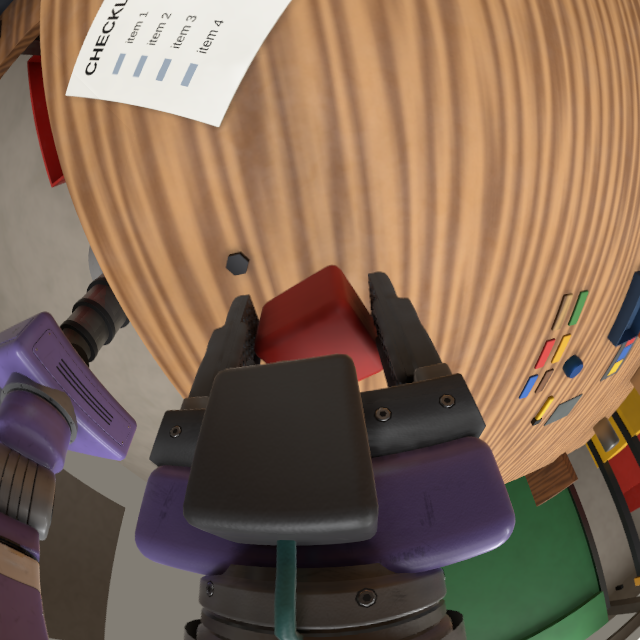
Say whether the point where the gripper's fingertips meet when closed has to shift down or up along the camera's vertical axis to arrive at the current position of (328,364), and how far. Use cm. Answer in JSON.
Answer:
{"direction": "down", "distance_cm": 1.8}

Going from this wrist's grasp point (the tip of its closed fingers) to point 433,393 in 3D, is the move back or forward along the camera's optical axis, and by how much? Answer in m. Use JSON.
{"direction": "back", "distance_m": 0.090}

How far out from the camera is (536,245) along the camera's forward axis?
0.329 meters

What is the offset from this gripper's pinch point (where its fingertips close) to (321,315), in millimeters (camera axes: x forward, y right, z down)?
(-36, 5, 8)

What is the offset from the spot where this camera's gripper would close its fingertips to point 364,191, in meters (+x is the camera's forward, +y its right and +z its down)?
(0.134, 0.056, -0.140)

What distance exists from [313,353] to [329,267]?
1.89 inches

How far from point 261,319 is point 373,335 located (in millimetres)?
62

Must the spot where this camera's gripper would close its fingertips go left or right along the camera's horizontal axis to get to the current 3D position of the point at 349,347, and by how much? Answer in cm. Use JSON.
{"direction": "right", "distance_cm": 1.9}

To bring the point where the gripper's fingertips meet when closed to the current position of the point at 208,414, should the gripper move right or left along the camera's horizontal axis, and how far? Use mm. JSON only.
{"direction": "left", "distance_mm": 17}

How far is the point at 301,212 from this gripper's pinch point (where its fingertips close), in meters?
0.189

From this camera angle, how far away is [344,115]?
237 mm

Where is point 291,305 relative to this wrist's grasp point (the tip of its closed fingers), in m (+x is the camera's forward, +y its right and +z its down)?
(-0.018, -0.010, 0.002)

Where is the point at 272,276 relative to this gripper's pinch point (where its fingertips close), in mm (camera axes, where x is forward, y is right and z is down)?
(197, -58, -48)

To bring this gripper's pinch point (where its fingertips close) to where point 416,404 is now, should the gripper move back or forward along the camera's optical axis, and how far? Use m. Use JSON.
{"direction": "back", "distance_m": 0.091}

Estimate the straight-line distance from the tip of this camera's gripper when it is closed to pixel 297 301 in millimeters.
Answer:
20

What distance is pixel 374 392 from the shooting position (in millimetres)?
72

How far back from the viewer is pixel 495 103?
0.695 feet

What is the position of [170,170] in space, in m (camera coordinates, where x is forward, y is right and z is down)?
(0.259, -0.178, -0.178)

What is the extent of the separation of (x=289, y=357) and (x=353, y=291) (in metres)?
0.051

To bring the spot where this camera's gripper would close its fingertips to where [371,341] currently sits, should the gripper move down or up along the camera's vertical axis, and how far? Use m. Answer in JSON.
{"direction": "down", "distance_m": 0.020}
